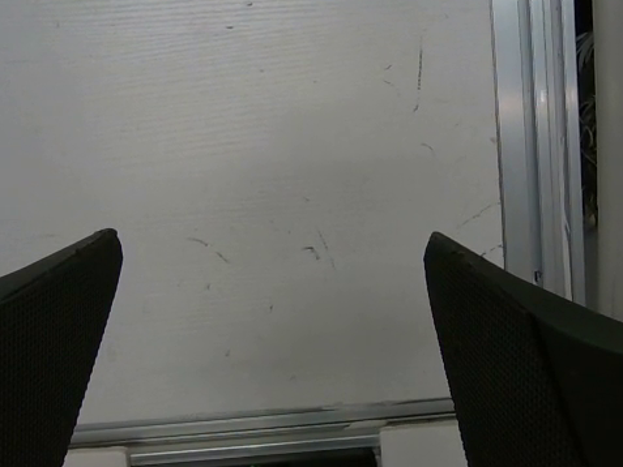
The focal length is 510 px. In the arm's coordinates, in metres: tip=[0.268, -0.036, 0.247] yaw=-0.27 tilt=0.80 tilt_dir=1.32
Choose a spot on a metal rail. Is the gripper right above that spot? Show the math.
Metal rail: at (525, 61)
Going straight down, the gripper lands at: (289, 181)
Offset right in the image ~ 0.180 m
Offset up in the image ~ 0.093 m
Image right, in the arm's axes = (cos(yaw), sin(yaw)) = (cos(-0.27), sin(-0.27)) = (0.964, -0.267)
Image up, in the arm's axes = (-sin(yaw), cos(yaw)) = (0.267, 0.964)
Move = offset right * image right + offset up * image up = 0.180 * (0.964, -0.267) + 0.093 * (0.267, 0.964) = (0.198, 0.042) m
Goal = tip + move = (0.268, -0.036) + (0.198, 0.042) = (0.466, 0.006) m
Length of the move = sqrt(0.198**2 + 0.042**2) = 0.202 m
Lined up (within 0.02 m)? 0.202 >= 0.02, so no
